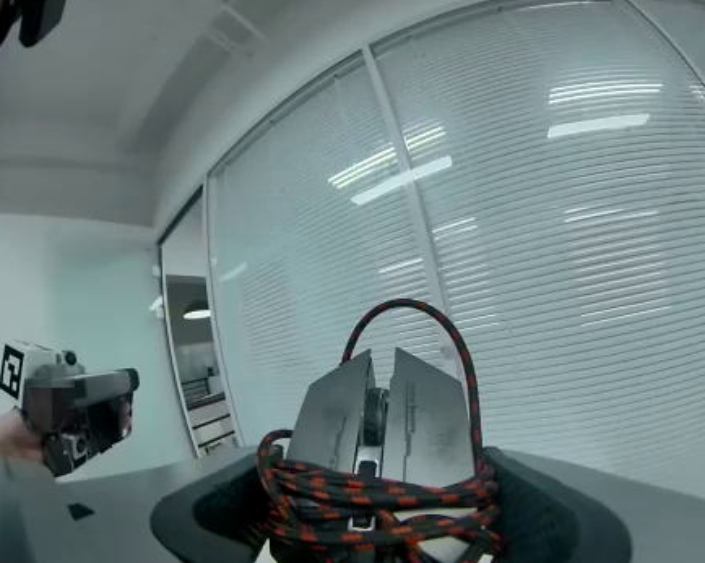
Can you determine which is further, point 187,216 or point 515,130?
point 187,216

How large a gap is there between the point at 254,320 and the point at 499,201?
115.0 cm

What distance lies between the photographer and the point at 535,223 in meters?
0.59

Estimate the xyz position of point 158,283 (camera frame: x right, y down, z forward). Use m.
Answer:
(-1.809, -0.046, 2.013)

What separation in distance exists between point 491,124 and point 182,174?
6.741 ft

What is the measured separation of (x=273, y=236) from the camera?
114.7 centimetres

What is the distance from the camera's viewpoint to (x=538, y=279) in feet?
1.88

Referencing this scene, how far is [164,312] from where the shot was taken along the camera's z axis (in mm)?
1991

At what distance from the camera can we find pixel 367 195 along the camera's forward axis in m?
0.89

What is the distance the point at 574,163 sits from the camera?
21.36 inches

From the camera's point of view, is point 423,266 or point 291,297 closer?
point 423,266

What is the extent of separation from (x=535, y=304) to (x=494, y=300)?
115 mm

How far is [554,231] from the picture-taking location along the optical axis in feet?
1.84

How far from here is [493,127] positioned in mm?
679

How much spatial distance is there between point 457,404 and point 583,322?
0.71 metres

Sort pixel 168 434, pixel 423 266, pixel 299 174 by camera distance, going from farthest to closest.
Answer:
pixel 168 434 → pixel 299 174 → pixel 423 266

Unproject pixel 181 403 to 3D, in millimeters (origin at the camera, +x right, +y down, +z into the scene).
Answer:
(-1611, 1048, 1851)

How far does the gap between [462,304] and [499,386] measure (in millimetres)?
269

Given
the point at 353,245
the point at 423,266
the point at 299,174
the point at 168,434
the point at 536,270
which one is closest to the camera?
the point at 536,270

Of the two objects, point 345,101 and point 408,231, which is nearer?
point 408,231

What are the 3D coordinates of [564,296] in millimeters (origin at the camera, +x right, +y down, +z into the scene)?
(574, 19, 531)

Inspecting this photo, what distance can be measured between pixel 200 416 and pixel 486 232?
112.88 inches

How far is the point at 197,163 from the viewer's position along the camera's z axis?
5.216 feet
